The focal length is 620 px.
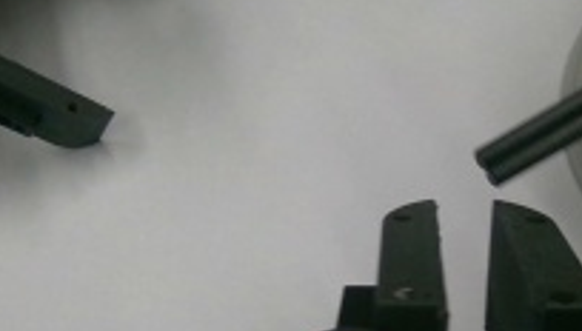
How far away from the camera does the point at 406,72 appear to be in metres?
0.21

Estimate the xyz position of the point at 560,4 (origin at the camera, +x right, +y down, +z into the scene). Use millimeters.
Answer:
(97, -58, 213)

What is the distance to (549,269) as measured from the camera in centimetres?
7.5

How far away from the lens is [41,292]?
0.20m

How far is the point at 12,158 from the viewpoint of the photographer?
0.773ft

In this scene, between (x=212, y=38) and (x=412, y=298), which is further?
(x=212, y=38)

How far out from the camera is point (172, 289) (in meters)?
0.19

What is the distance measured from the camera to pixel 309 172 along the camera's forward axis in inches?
7.78

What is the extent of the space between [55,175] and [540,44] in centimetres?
17.1

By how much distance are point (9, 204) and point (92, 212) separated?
31 millimetres

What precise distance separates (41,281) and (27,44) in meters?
0.12

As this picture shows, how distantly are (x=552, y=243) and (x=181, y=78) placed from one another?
179 millimetres

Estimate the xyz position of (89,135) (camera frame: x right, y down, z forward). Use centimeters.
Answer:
(-6.5, -0.9, 22.0)

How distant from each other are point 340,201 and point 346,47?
0.218 ft

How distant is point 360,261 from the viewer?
17.4 cm

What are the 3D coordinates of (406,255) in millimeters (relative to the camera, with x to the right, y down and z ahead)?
(16, 13, 85)

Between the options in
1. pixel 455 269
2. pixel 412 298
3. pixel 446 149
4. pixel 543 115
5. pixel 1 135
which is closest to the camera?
pixel 412 298

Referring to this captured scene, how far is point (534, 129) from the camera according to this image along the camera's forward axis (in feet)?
0.38

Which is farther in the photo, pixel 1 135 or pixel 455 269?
pixel 1 135

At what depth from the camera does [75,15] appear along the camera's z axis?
0.913 feet

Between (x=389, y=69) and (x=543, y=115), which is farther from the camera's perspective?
(x=389, y=69)

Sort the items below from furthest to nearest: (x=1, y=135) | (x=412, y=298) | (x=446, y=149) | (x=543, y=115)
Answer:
(x=1, y=135), (x=446, y=149), (x=543, y=115), (x=412, y=298)
